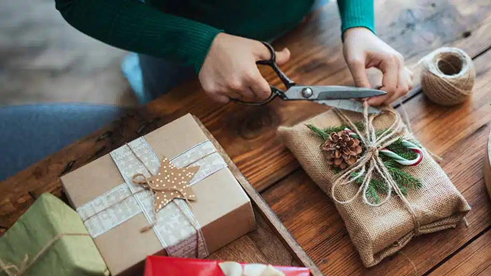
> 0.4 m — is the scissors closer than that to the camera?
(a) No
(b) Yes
(a)
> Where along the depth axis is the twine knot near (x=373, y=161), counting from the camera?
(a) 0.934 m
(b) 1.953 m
(a)
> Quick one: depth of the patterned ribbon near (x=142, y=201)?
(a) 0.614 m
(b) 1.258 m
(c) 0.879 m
(c)
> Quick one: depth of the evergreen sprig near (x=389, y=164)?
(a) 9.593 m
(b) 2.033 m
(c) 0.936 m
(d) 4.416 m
(c)
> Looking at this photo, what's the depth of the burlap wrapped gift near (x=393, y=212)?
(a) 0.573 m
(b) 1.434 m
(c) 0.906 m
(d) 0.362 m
(c)
